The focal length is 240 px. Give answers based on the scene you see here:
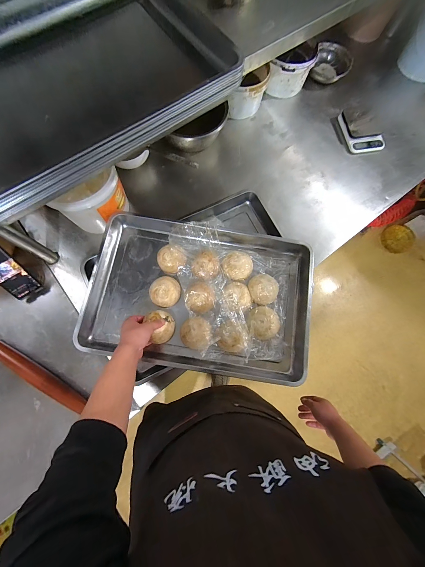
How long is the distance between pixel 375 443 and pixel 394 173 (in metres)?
1.531

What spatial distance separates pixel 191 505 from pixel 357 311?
1757 millimetres

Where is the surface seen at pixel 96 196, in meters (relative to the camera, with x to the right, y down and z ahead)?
(-0.311, -0.234, 0.642)

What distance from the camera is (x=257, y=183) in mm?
856

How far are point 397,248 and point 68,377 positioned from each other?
2028 millimetres

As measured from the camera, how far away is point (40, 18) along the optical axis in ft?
1.669

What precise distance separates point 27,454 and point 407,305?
214.9cm

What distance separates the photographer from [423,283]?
1658 mm

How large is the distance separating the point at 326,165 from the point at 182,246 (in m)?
0.631

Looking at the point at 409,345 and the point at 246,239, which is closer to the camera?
the point at 246,239

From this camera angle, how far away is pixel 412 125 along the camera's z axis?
877 mm

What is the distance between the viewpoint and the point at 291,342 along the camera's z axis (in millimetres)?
673

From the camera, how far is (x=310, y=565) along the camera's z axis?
19.6 centimetres

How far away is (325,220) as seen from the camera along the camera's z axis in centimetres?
84.0

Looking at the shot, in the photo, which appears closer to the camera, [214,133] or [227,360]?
[227,360]

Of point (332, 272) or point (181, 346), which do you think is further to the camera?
point (332, 272)

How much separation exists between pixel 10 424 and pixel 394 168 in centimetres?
149.5

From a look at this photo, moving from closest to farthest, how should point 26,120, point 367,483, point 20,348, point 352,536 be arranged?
point 352,536
point 367,483
point 26,120
point 20,348

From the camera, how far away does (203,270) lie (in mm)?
673

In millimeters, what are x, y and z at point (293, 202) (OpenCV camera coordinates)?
(288, -290, 852)

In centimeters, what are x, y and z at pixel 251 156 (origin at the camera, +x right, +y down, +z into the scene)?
(14.4, -47.1, 89.1)

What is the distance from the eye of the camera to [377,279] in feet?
5.522

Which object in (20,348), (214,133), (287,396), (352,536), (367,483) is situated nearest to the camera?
(352,536)
